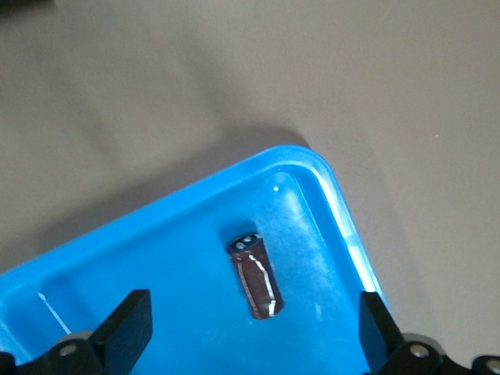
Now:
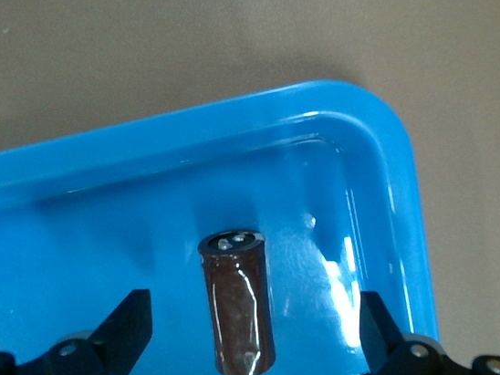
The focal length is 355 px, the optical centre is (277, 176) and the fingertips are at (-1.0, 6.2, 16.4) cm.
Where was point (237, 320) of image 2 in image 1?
[257, 286]
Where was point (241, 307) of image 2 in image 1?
[258, 278]
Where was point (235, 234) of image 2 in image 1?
[245, 237]
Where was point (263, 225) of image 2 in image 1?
[259, 228]
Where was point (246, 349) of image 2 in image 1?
[266, 301]
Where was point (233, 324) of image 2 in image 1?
[255, 288]
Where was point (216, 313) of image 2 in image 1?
[245, 284]
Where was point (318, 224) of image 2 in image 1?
[292, 221]
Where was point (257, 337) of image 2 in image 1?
[271, 292]
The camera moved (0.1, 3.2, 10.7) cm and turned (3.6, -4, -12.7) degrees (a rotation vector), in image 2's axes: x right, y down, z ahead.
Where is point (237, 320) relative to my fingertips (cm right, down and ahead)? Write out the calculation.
In image 1: (257, 286)
Lens distortion: small, but the shift is too small to rely on once the turn is undone
Depth by eye ≈ 15.1 cm
Right of the camera = (x - centre x) × depth / focal length = (237 - 277) × 15.1 / 355 = -1.7 cm
Down from the camera = (y - centre y) × depth / focal length = (320 - 176) × 15.1 / 355 = 6.1 cm
Offset = (right, down, depth) - fingertips = (-1.7, 6.1, 15.1) - (-1.0, 6.2, 16.4) = (-0.7, -0.1, -1.3) cm
If I closed now, would that point be between the fingertips? yes
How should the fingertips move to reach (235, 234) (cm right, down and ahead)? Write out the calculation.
In image 1: (245, 237)
Lens distortion: small, but the shift is too small to rely on once the turn is undone
Depth by eye ≈ 16.4 cm
Right of the camera = (x - centre x) × depth / focal length = (235 - 277) × 16.4 / 355 = -1.9 cm
Down from the camera = (y - centre y) × depth / focal length = (234 - 176) × 16.4 / 355 = 2.7 cm
Offset = (right, down, depth) - fingertips = (-1.9, 2.7, 16.4) - (-1.0, 6.2, 16.4) = (-0.9, -3.5, 0.0) cm
If I closed now, would that point be between the fingertips? no
